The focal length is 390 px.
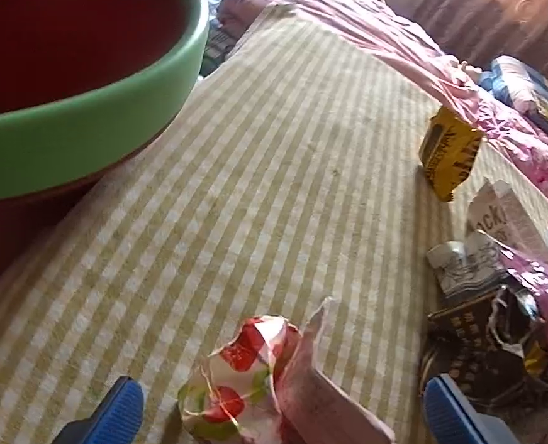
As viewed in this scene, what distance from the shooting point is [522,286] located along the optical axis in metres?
0.149

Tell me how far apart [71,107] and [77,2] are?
0.626ft

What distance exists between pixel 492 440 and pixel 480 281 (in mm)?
132

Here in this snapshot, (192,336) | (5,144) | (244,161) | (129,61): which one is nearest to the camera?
(5,144)

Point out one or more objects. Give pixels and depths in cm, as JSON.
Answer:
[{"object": "crumpled strawberry-print pink wrapper", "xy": [281, 427], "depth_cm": 9.7}, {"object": "yellow checked table", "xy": [224, 208], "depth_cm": 17.9}]

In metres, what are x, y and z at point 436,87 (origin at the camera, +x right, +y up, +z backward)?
(0.434, 0.378, -0.946)

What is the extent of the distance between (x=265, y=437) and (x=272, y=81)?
0.231 m

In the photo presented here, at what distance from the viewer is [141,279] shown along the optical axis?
14.2cm

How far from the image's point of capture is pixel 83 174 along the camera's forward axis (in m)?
0.131

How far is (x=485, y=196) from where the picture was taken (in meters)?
0.242

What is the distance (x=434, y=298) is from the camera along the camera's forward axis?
0.204 metres

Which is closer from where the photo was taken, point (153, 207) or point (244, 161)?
point (153, 207)

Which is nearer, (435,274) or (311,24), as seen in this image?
(435,274)

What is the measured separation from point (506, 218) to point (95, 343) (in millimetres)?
247

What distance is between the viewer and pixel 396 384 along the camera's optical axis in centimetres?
16.0

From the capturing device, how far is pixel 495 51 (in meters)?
2.263

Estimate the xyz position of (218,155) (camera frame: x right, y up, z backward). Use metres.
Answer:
(-0.029, 0.035, -0.197)

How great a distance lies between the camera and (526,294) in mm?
144
